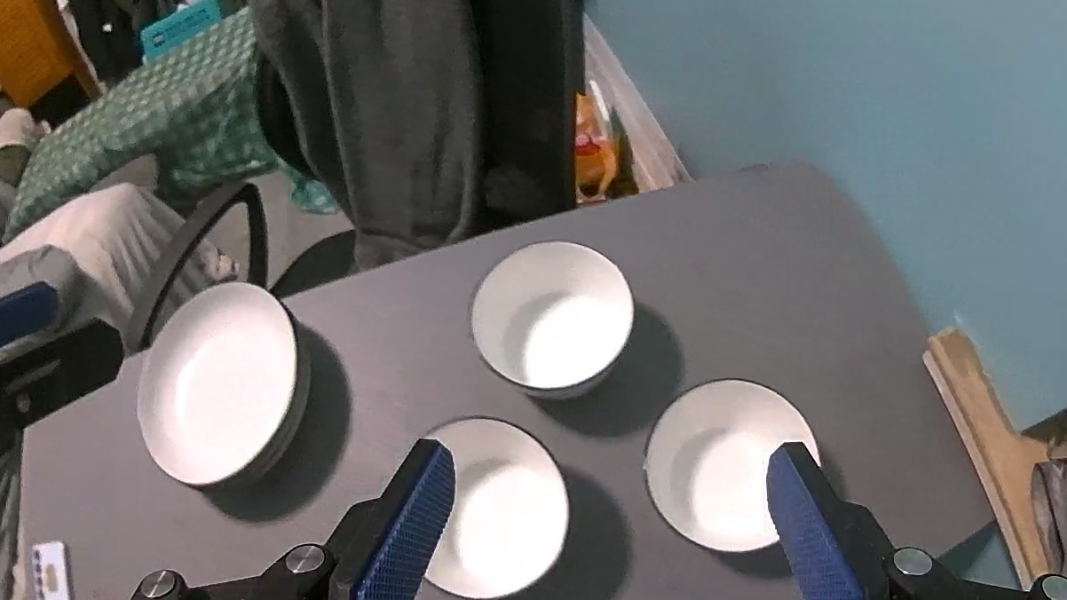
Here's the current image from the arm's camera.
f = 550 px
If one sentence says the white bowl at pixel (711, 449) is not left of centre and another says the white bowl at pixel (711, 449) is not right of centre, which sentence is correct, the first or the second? the first
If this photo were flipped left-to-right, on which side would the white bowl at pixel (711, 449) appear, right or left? left
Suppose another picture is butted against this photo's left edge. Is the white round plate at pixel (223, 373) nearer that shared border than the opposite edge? yes
